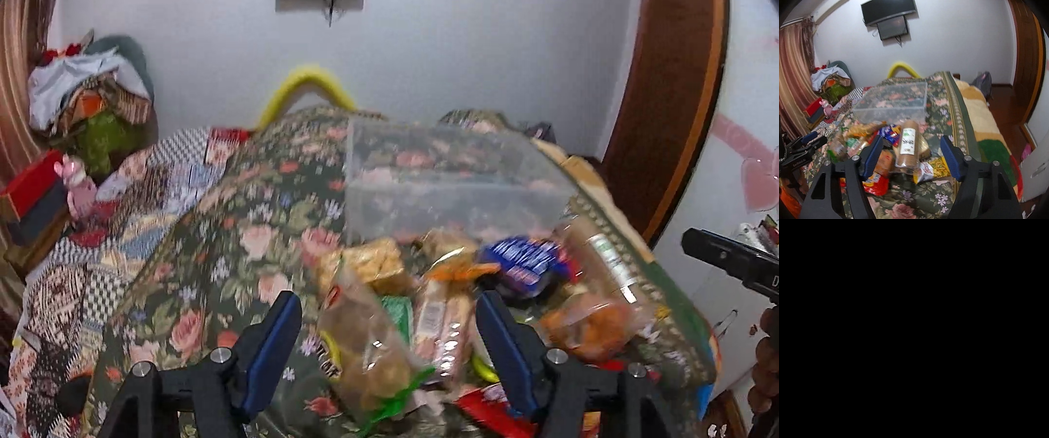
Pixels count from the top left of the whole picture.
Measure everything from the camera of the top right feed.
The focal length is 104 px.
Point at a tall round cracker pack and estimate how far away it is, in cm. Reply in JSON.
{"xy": [908, 146], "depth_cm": 18.6}
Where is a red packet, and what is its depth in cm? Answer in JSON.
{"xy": [877, 183], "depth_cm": 15.3}
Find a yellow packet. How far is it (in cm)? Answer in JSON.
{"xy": [939, 166], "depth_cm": 18.1}
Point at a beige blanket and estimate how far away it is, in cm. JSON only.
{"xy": [974, 104], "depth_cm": 33.9}
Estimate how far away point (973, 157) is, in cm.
18.8
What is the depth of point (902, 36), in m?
1.152
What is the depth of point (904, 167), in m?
0.162
